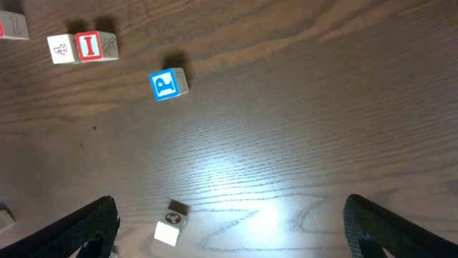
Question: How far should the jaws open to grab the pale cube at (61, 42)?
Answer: About 3.2 cm.

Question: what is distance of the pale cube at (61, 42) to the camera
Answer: About 26.1 cm.

